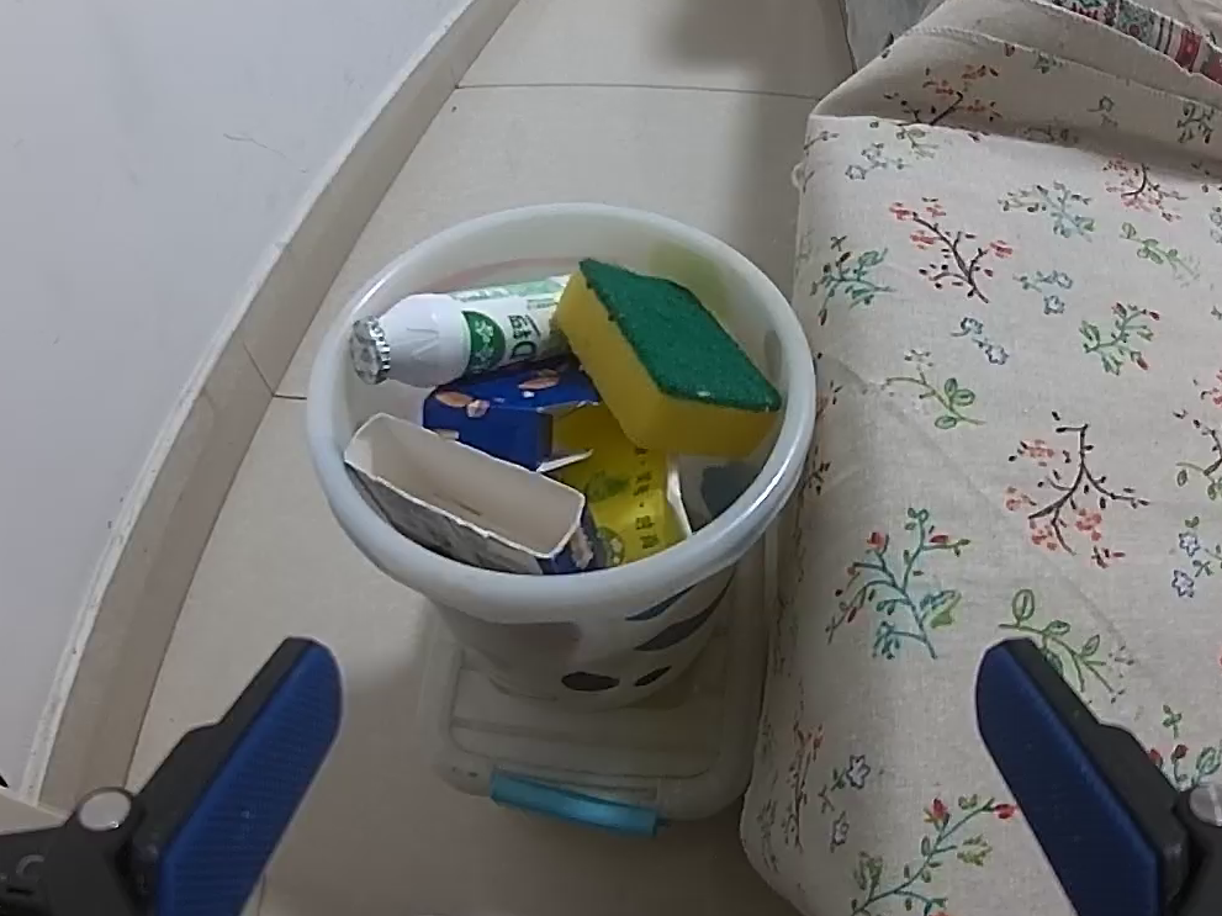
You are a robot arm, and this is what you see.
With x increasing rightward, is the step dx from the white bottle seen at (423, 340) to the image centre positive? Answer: Yes.
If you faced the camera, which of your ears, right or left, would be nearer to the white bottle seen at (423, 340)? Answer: Right.
